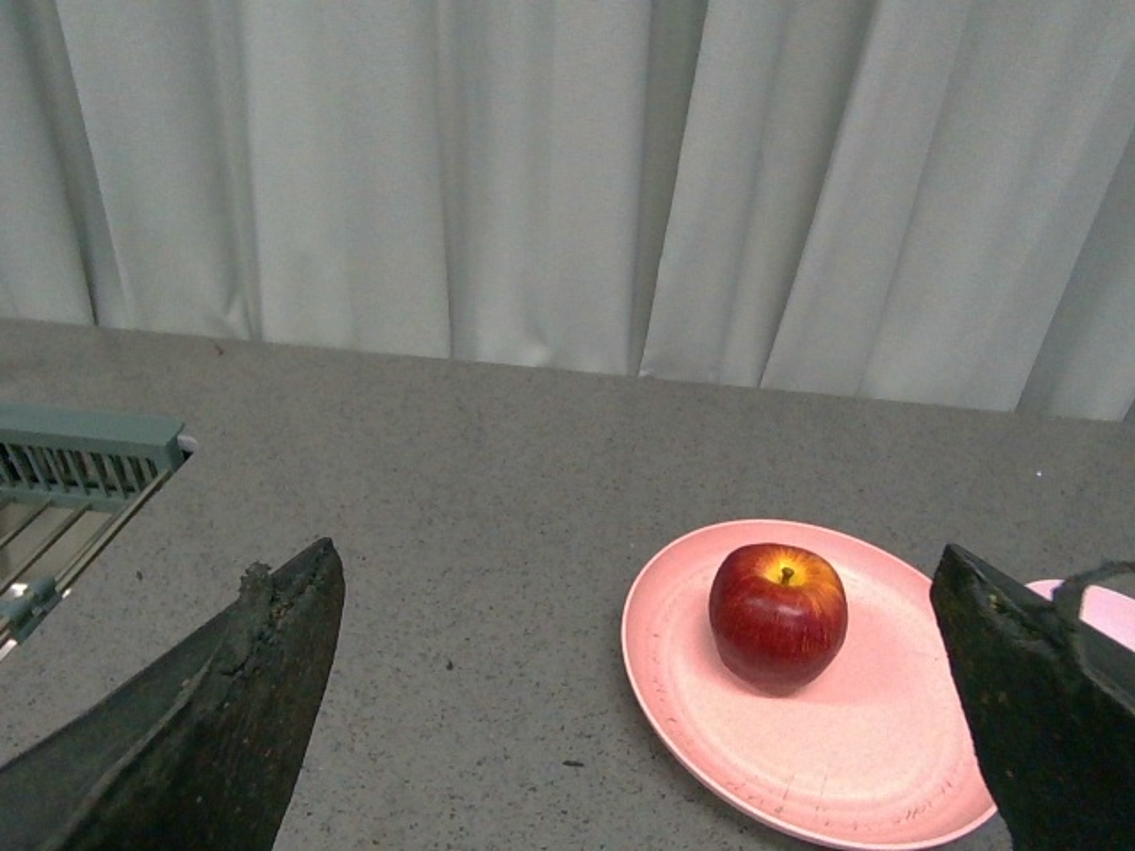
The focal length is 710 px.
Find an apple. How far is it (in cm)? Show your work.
Location: (777, 601)
Opposite edges: (777, 543), (777, 692)
Size in the image = 692 − 543 = 149 px
Actual size ≈ 8.4 cm
Distance = focal length × actual size / size in the image = 710 × 8.4 / 149 = 40.0 cm
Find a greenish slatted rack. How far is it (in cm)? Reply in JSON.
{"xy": [80, 470], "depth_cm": 60.8}
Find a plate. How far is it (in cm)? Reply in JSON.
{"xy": [861, 761], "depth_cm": 38.3}
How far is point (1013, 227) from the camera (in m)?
0.63
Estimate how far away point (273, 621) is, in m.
0.08
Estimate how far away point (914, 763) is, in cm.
38.4
